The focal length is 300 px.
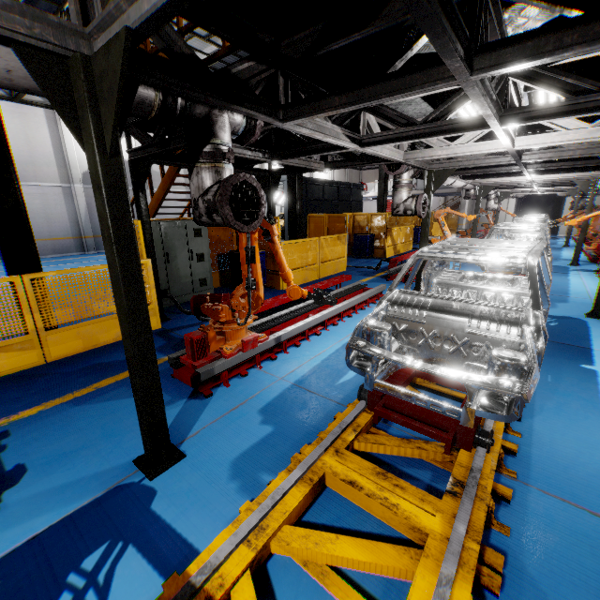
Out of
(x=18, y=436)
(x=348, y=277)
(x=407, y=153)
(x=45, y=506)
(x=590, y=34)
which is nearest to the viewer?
(x=590, y=34)

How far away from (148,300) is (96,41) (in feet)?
16.0

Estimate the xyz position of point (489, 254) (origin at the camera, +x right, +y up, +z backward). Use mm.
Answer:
(2382, 570, -3764)

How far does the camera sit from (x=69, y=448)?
3.19 meters

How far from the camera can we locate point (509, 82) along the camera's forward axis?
4.02 meters

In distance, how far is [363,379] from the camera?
4.42 meters

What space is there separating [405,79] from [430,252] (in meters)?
2.17

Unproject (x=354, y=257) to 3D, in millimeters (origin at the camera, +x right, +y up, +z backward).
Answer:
(2914, 2266, -15938)

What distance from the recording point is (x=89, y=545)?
7.40ft

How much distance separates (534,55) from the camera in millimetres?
2152

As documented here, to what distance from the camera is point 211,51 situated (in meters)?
13.2

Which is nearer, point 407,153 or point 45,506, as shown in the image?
point 45,506

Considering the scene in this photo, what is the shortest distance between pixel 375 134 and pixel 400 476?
15.9ft

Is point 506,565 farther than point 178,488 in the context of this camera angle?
No

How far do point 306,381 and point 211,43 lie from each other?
1479cm

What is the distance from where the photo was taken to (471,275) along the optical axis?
6156 mm

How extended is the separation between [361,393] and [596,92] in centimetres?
427

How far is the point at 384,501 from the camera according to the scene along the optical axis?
91.5 inches

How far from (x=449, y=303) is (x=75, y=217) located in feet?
72.0

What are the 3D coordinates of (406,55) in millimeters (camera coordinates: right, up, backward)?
(946, 2172, -2668)

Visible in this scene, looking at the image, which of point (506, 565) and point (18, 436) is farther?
point (18, 436)

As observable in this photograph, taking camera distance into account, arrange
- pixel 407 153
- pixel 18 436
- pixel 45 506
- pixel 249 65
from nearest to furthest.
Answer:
1. pixel 45 506
2. pixel 249 65
3. pixel 18 436
4. pixel 407 153

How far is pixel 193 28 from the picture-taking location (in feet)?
14.1
